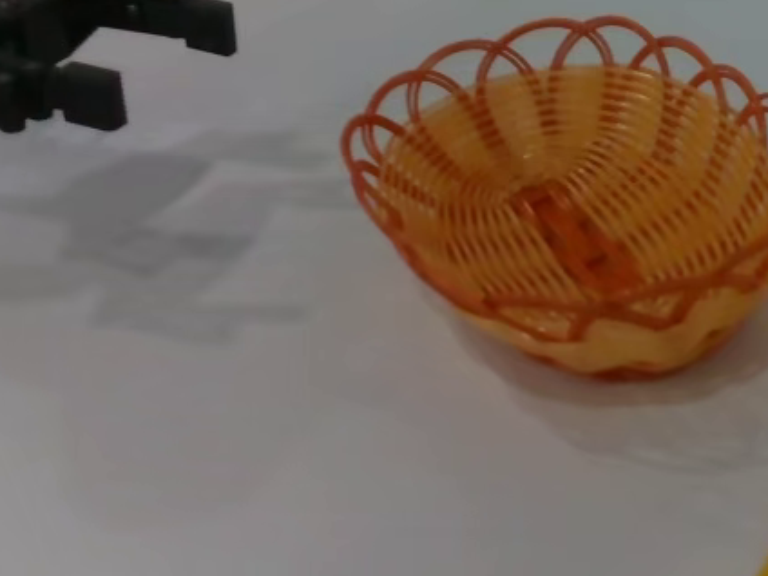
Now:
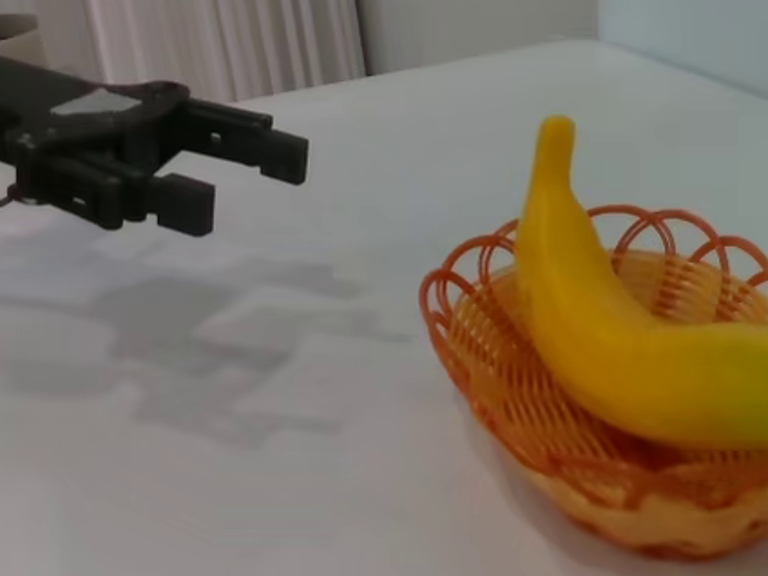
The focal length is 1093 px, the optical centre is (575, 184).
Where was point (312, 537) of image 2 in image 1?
[267, 405]
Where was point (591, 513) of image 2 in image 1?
[540, 348]
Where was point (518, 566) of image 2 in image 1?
[477, 407]
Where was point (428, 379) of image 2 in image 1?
[375, 229]
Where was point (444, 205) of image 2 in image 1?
[382, 44]
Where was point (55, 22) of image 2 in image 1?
out of view
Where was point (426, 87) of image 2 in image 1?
out of view
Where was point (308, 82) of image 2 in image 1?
out of view
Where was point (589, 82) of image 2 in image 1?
out of view
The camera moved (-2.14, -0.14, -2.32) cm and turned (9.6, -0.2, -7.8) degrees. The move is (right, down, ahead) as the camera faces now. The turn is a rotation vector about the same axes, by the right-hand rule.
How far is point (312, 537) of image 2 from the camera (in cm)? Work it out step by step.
Match in image 1: (267, 405)
Lens distortion: small
With the camera's turn undone = (267, 405) rotated by (-9.6, 0.2, 7.8) degrees = (216, 556)
Disparity in x = 216 - 312 = -96 px
Pixels from centre = 216 - 575 = -359 px
Depth = (focal length * move right - pixels from centre * move ahead) / disparity = (1093 * (-2.14) - (-359) * (-2.32)) / (-96) = (-2339.02 - 832.88) / (-96) = -3171.9 / (-96) = 33.0 cm
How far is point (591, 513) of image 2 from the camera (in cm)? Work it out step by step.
Match in image 1: (540, 348)
Lens distortion: small
With the camera's turn undone = (540, 348) rotated by (-9.6, 0.2, 7.8) degrees = (507, 535)
Disparity in x = 507 - 591 = -84 px
Pixels from centre = 507 - 575 = -68 px
Depth = (focal length * move right - pixels from centre * move ahead) / disparity = (1093 * (-2.14) - (-68) * (-2.32)) / (-84) = (-2339.02 - 157.76) / (-84) = -2496.78 / (-84) = 29.7 cm
